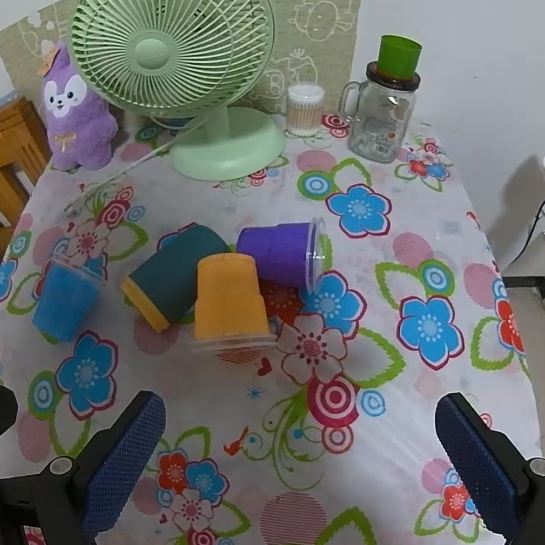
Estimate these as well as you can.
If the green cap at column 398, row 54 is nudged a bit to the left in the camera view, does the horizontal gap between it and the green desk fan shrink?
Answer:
Yes.
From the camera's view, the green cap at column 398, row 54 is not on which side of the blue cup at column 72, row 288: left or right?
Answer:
Left.
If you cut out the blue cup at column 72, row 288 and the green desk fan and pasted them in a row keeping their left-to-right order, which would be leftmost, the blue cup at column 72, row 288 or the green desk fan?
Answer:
The blue cup.
